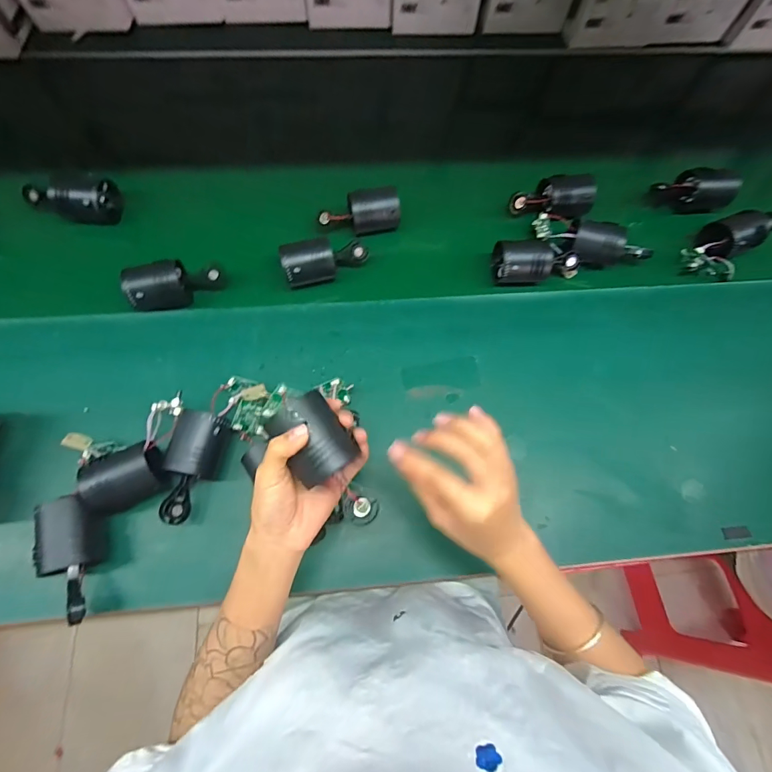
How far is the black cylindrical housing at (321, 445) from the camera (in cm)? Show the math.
Endpoints: (286, 399), (338, 473)
True size ≈ 7.2 cm
Apparent size = √((338 - 286)² + (473 - 399)²) = 90 px
Focal length ≈ 410 px
Depth = focal length · true size / apparent size = 410 · 7.2 / 90 = 32.8 cm
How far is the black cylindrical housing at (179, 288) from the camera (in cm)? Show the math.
Endpoints: (120, 288), (225, 279)
True size ≈ 13.2 cm
Apparent size = √((225 - 120)² + (288 - 279)²) = 105 px
Depth = focal length · true size / apparent size = 410 · 13.2 / 105 = 51.5 cm
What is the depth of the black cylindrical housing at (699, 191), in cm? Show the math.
Endpoints: (647, 193), (740, 188)
True size ≈ 14.4 cm
Apparent size = √((740 - 647)² + (193 - 188)²) = 93 px
Depth = focal length · true size / apparent size = 410 · 14.4 / 93 = 63.5 cm
